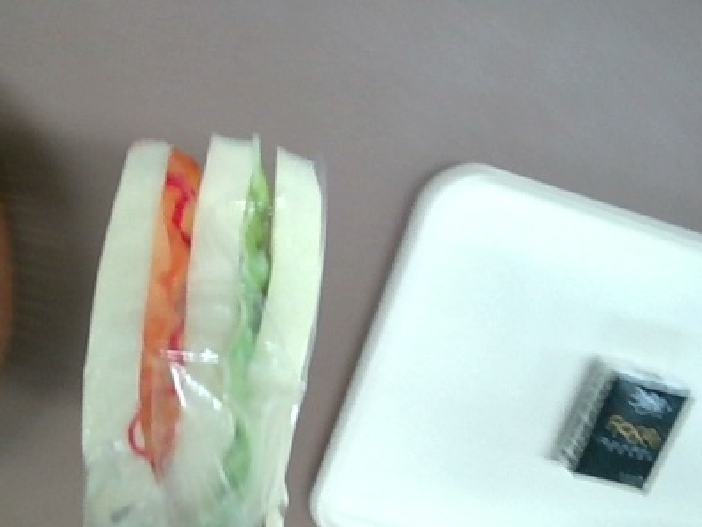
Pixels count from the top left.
### Relative to the camera, is the point at [380, 18] nearer than the point at [140, 494]? Reply YES or NO.
NO

### Say how far the point at [337, 361] is from the tray located at [504, 334]. Report lengths in centimeters. (Use skip if it's out of view.)
10.6 centimeters

### How far is the point at [71, 89] away from the point at [158, 57], in centimeters?
5.4 centimeters

